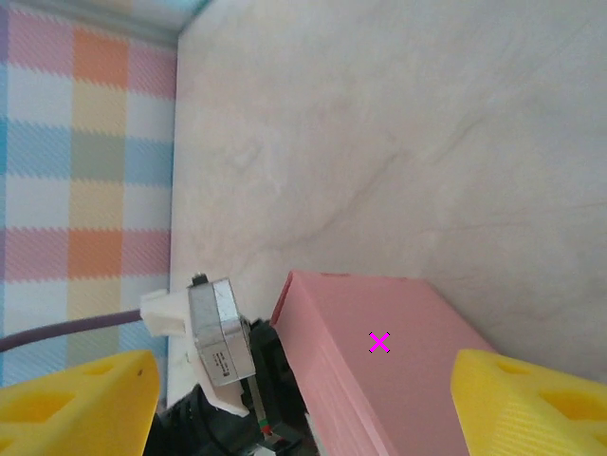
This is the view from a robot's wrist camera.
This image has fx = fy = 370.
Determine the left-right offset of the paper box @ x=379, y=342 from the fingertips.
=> Right: 0.03 metres
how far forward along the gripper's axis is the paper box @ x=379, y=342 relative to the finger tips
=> Approx. 0.06 metres
